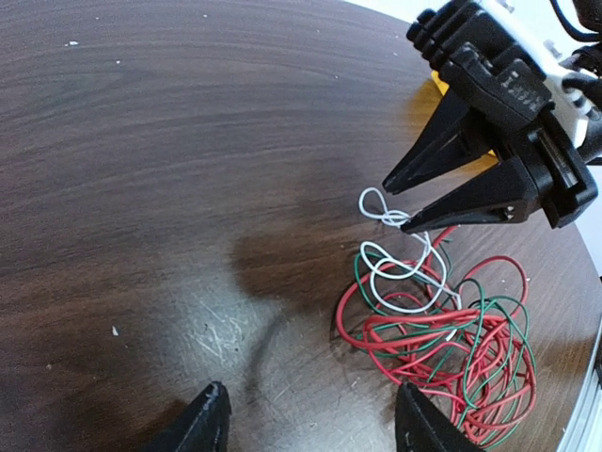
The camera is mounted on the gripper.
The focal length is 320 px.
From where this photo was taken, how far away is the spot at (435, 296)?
0.202 m

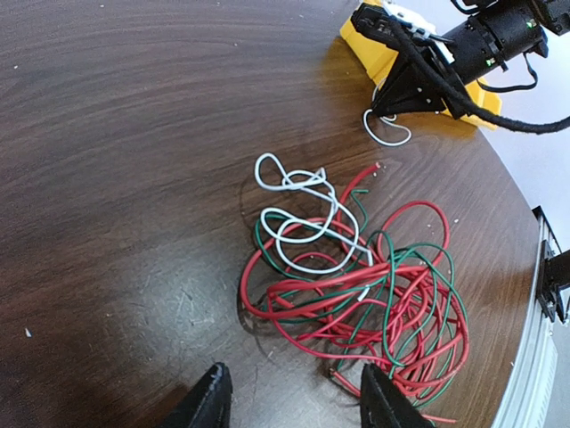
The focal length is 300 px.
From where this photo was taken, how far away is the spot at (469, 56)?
0.217 m

